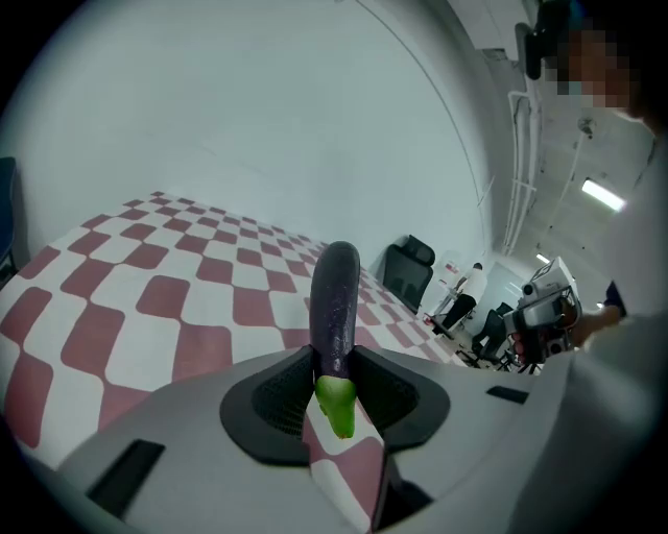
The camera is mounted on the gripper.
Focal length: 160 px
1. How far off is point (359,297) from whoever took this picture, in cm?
46.7
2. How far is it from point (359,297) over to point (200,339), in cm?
40.0
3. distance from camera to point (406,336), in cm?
38.6
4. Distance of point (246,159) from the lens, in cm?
50.6
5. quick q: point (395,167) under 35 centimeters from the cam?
no
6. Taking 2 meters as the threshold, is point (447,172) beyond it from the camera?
no
